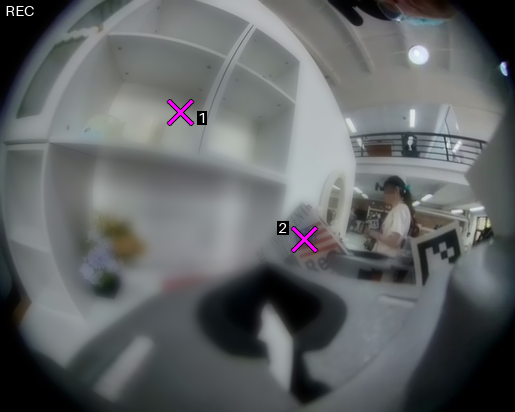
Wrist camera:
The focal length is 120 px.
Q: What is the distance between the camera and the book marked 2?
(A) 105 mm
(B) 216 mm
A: (B)
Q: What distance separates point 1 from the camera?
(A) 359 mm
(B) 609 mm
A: (A)
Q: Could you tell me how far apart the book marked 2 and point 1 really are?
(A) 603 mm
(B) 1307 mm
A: (A)
